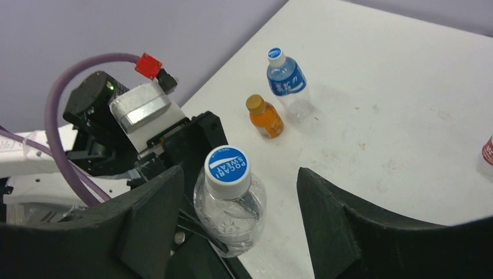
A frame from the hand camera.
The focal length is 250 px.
Determine if the end effector, advanced 2 centimetres along its pointing direction, would still be short of the blue-and-white cap @ x=227, y=165. Return a boolean.
false
Determine if the end effector, advanced 10 centimetres along its pointing direction, would still be short of the small orange bottle @ x=265, y=119. Return a boolean.
true
Determine if the end effector, advanced 9 centimetres along its pointing direction, would still be short of the red label @ x=488, y=146. Return a boolean.
true
Determine if the end effector, advanced 21 centimetres along its pointing direction, would still be short of the blue bottle @ x=286, y=78. Return a boolean.
true
The small orange bottle @ x=265, y=119 — left of the gripper or not? Return a boolean.
false
